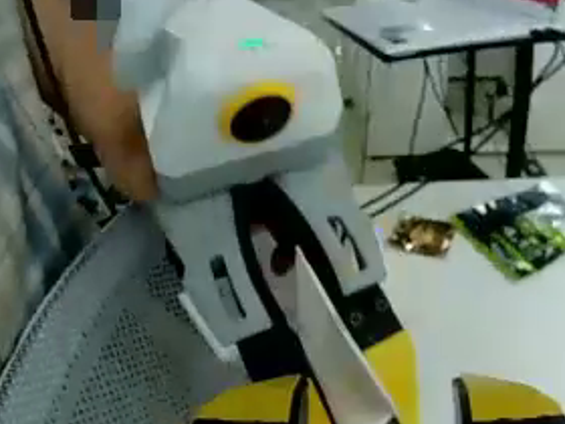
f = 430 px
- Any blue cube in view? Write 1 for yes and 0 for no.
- 0
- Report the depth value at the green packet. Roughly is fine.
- About 0.39 meters
